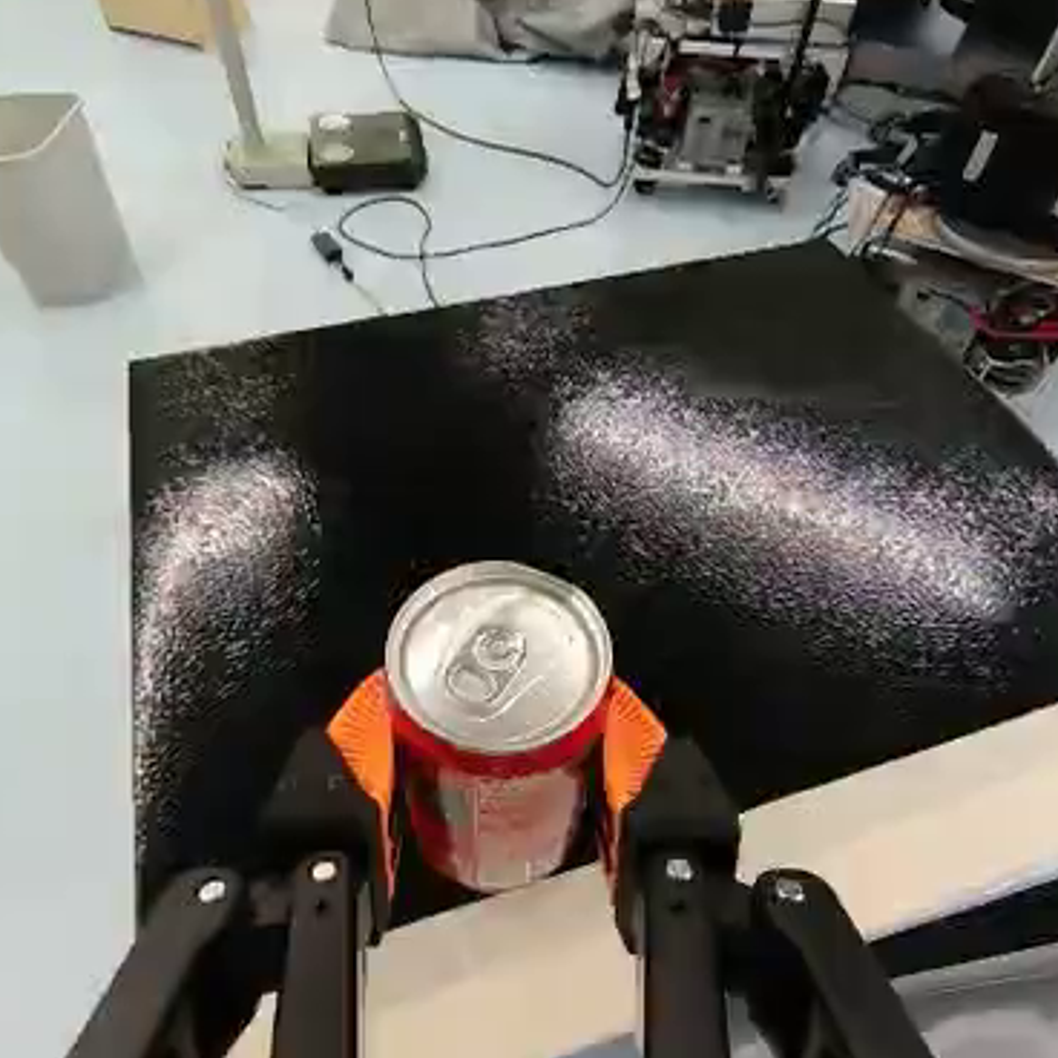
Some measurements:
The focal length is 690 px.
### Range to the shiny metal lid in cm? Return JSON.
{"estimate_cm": 17.4}

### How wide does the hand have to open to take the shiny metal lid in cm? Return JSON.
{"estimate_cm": 5.6}

